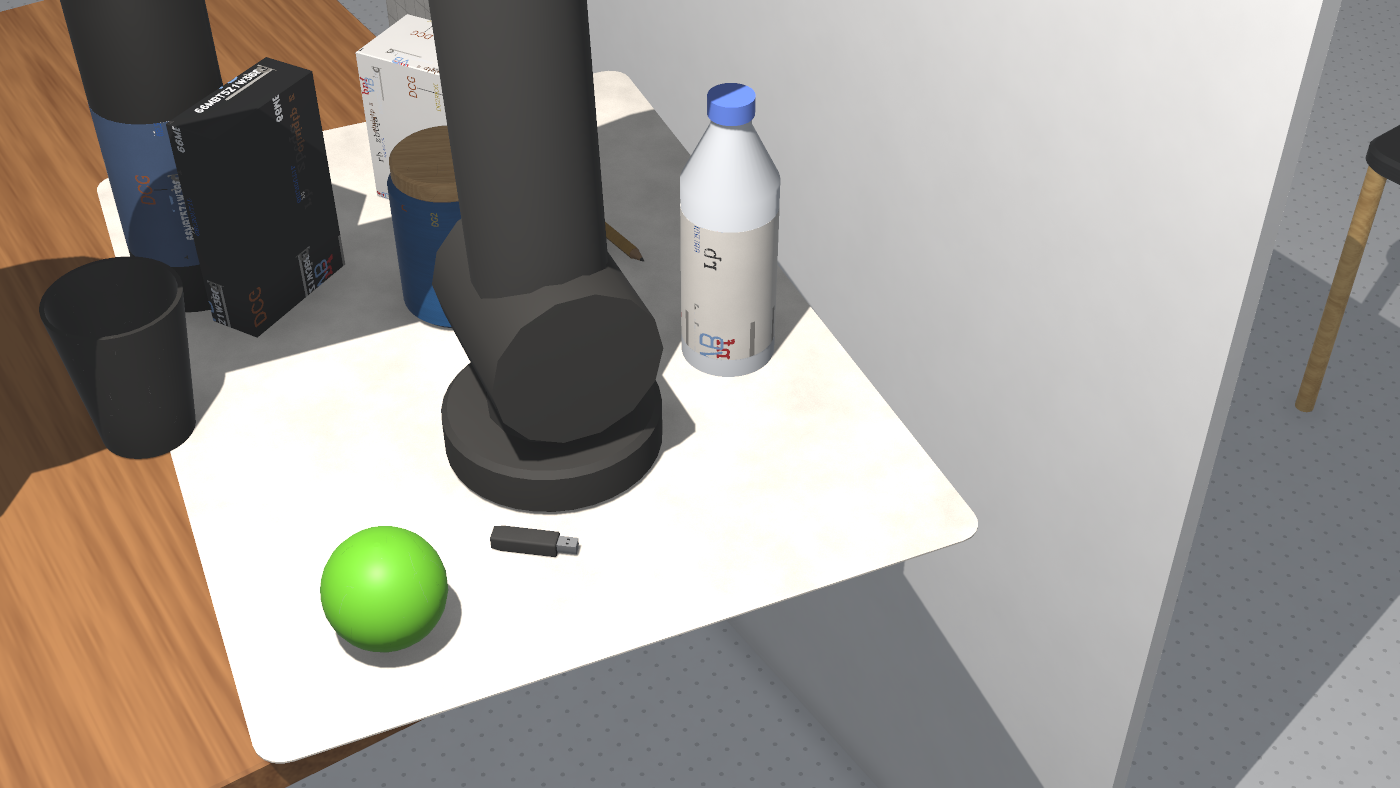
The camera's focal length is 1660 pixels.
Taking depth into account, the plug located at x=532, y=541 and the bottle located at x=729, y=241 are 229 mm apart.
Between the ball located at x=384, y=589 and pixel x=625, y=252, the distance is 410 mm.
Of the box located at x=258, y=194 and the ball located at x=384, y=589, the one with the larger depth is the box.
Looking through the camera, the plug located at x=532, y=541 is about 995 mm away.
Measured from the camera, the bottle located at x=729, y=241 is 1056 mm away.
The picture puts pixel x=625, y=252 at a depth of 1230 mm.
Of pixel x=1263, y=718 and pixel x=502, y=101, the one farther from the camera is pixel x=1263, y=718.
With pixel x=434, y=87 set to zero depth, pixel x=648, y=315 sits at -228 mm.
